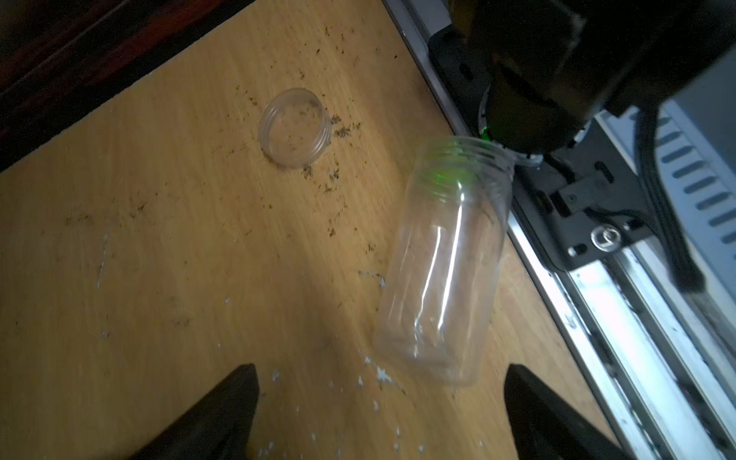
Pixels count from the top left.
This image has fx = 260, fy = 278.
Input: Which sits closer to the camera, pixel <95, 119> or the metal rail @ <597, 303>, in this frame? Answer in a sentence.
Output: The metal rail @ <597, 303> is nearer the lens.
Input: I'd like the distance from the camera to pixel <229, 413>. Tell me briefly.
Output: Somewhere near 7.5 cm.
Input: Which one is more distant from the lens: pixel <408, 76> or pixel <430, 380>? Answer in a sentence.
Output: That's pixel <408, 76>.
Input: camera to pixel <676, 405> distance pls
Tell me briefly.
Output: Around 14.8 cm.
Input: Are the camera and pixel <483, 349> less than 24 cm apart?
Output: yes
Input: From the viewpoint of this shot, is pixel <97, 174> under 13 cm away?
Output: no
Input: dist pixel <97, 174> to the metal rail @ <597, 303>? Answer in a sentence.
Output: I'd say 47.3 cm.
